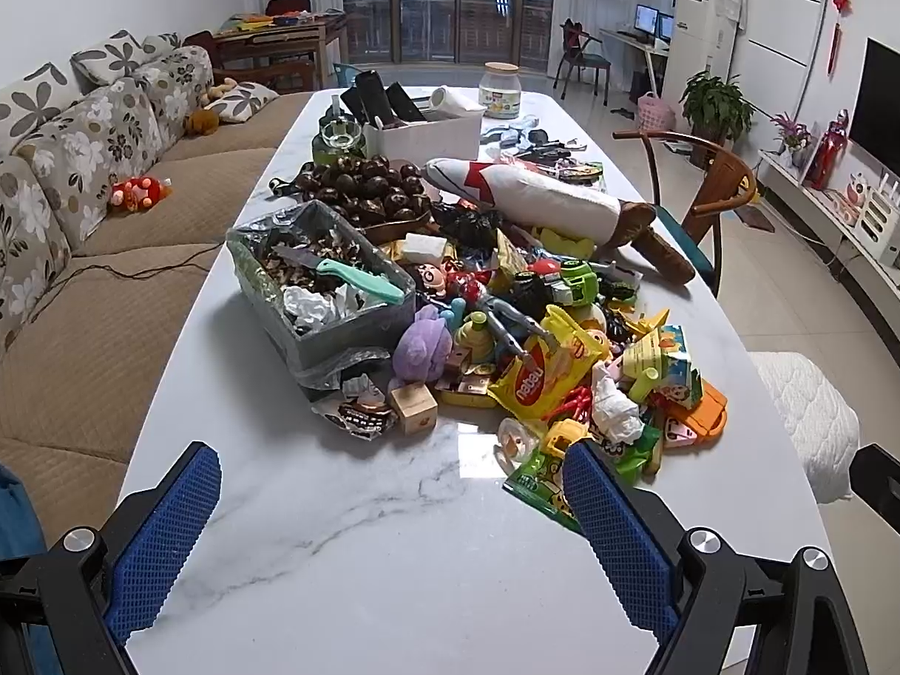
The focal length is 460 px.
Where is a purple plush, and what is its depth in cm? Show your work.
Position in the image: (425, 347)
Endpoints: (408, 383), (439, 317)
Span in pixels = √((439 - 408)² + (383 - 317)²) = 73 px
Physical span ≈ 7.3 cm
Distance = focal length × physical span / span in pixels = 460 × 7.3 / 73 = 46.0 cm
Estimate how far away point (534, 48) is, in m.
4.303
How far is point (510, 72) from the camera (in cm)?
105.6
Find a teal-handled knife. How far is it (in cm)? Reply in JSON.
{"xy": [380, 287], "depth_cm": 44.8}
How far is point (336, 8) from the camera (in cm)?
383.7
